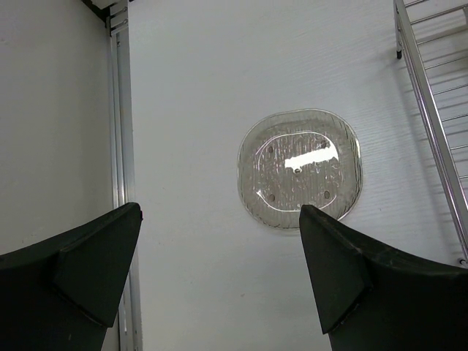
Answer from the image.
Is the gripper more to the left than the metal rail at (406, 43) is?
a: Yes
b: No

a

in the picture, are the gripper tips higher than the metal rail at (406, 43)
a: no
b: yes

a

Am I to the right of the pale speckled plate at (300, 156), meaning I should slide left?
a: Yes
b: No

b

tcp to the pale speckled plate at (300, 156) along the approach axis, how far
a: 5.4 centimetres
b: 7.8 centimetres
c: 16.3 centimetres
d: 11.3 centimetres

c

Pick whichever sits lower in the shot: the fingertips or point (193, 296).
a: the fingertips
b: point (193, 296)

b

